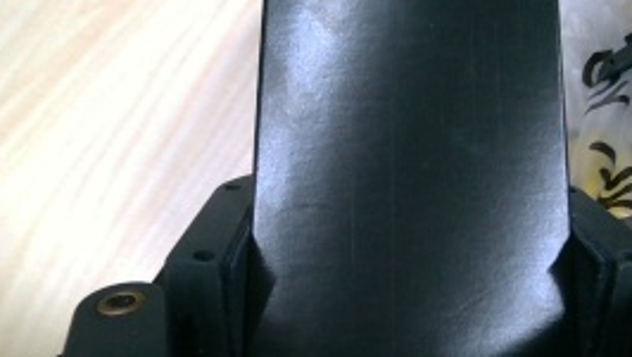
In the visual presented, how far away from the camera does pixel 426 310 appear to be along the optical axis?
0.266ft

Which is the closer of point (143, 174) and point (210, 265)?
point (210, 265)

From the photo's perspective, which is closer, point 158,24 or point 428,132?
point 428,132

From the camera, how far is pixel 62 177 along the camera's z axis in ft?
0.873

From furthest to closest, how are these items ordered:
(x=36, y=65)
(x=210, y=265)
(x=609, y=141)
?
1. (x=36, y=65)
2. (x=609, y=141)
3. (x=210, y=265)

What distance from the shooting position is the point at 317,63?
3.70 inches

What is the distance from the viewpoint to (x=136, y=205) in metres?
0.259

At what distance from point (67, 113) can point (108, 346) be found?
0.242m

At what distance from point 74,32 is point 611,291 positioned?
0.300 m

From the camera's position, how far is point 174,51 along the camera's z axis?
292mm

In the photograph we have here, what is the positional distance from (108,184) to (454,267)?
22.0 centimetres

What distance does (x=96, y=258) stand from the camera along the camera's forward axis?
0.250 metres

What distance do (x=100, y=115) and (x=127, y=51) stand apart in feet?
0.130

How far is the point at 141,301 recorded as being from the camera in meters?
0.075

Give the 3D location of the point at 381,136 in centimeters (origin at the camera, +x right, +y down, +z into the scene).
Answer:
(1.1, -0.7, 8.9)

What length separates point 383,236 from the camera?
85mm

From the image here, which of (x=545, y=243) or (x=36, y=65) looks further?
(x=36, y=65)

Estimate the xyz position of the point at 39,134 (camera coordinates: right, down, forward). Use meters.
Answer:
(-0.139, -0.022, 0.275)

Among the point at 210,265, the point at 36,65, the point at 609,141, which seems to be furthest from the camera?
the point at 36,65

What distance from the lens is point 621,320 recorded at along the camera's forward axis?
0.240 ft

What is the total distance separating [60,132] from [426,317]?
9.75 inches

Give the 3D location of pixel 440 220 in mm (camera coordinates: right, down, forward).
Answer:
(21, 7, 85)

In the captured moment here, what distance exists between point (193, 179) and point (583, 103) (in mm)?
209
